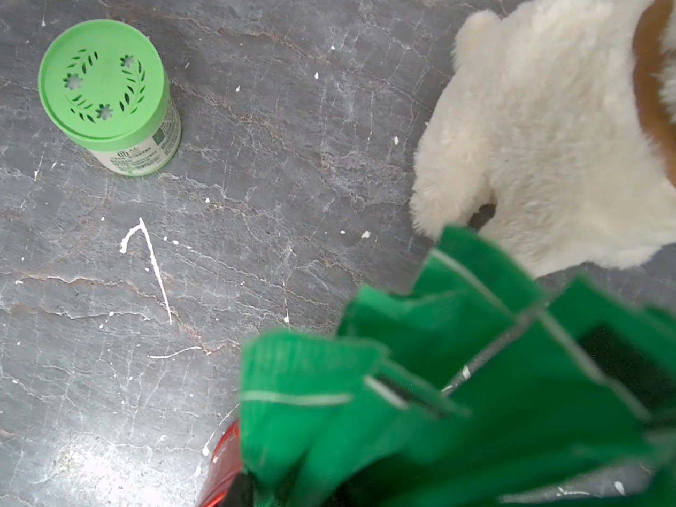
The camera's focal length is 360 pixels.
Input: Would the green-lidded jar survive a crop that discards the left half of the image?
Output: no
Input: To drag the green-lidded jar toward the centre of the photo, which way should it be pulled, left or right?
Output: right
